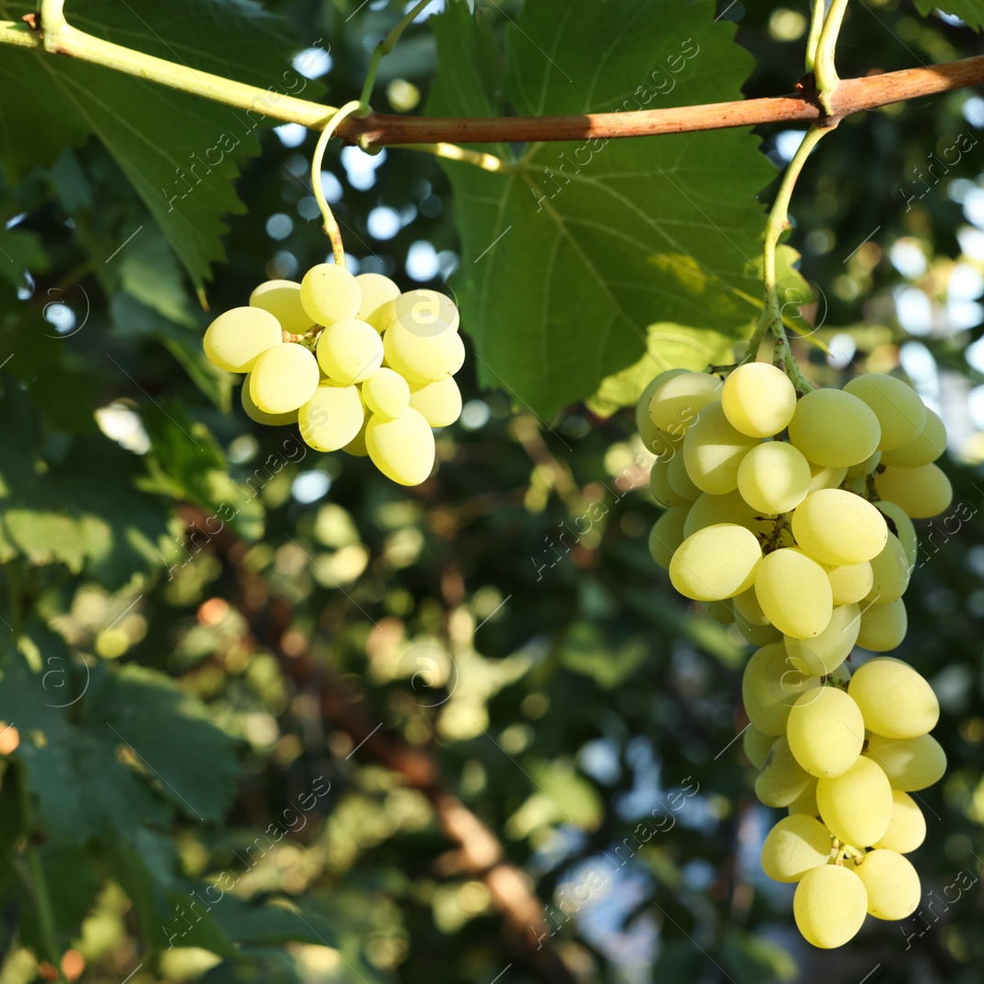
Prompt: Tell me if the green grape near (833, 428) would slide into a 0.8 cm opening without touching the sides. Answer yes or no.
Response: no

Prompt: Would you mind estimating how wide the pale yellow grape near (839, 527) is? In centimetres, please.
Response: 2 cm

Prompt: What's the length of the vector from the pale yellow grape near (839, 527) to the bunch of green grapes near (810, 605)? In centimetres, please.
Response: 2 cm

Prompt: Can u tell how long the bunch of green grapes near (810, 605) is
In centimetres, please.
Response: 14 cm

